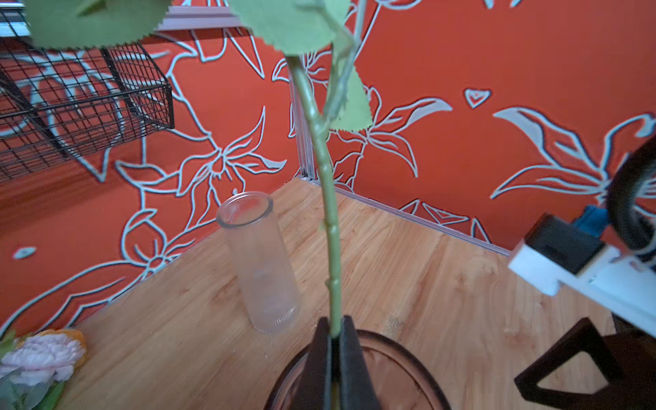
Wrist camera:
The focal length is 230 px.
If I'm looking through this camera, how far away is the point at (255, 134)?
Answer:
595 millimetres
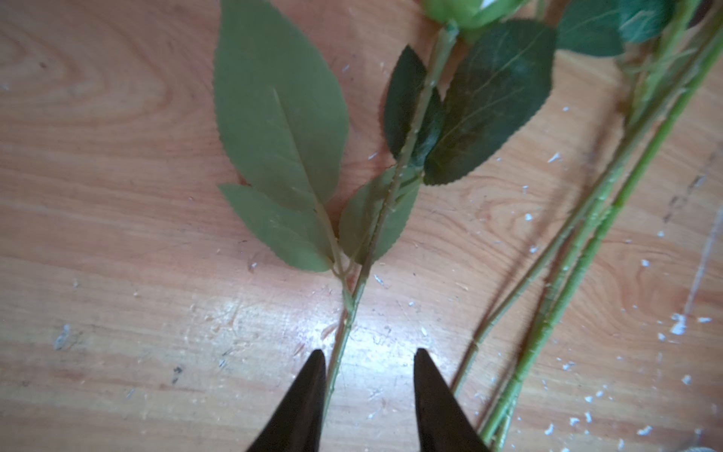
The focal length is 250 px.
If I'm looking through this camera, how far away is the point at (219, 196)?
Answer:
113 millimetres
